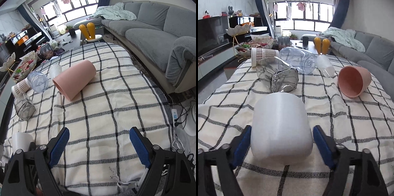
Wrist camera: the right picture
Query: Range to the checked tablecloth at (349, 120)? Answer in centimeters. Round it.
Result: Roughly 17 centimeters.
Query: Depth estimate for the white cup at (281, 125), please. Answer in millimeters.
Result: Roughly 84 millimeters.
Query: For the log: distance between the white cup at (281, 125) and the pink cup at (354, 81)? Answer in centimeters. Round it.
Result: Roughly 24 centimeters.
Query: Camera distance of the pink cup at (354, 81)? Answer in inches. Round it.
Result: Roughly 9 inches.
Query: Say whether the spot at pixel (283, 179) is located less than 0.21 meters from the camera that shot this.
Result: Yes.
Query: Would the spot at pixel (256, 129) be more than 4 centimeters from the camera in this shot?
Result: Yes.
